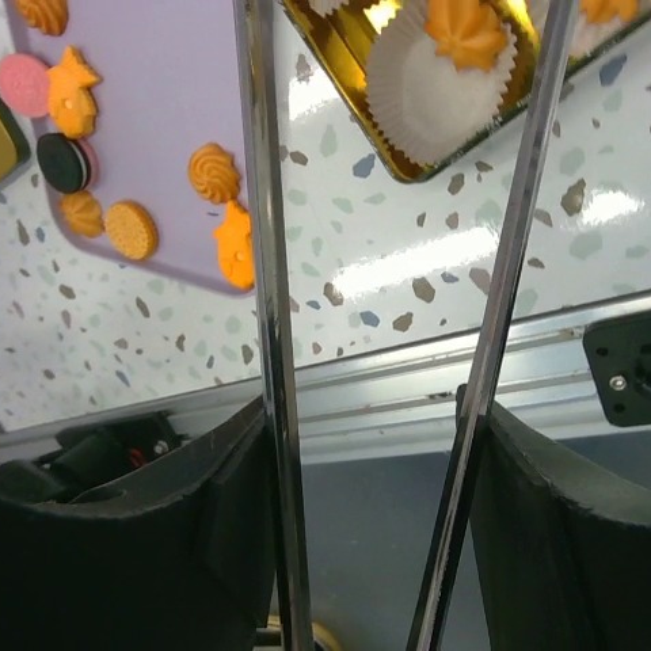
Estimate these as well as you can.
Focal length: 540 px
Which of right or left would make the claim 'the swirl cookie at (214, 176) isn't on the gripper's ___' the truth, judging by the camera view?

right

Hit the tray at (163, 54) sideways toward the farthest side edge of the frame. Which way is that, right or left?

right

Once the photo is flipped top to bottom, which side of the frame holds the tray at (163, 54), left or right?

left

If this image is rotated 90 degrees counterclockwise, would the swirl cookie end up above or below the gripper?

below

